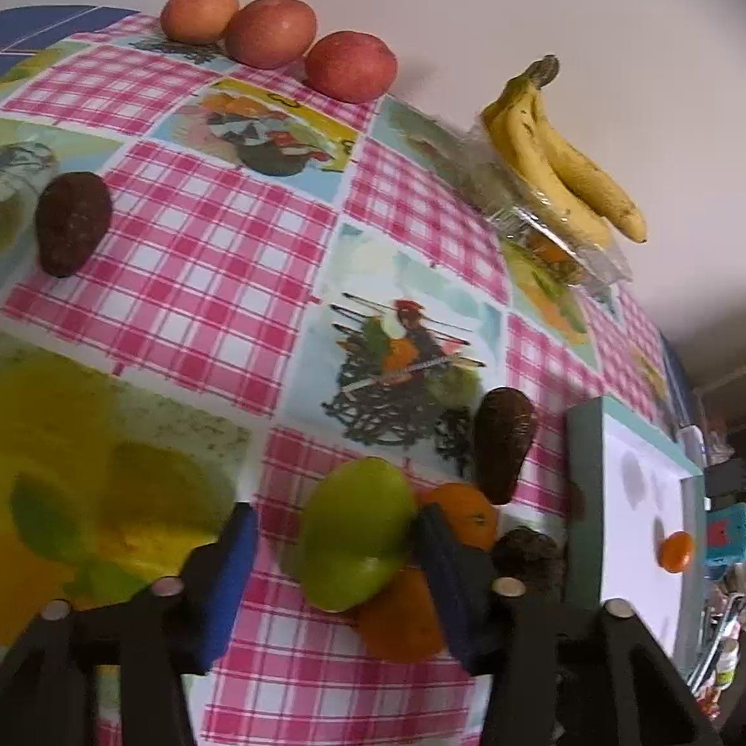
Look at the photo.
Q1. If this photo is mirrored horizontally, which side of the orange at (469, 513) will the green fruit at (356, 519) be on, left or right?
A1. right

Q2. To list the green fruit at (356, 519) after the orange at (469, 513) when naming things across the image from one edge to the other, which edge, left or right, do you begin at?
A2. right

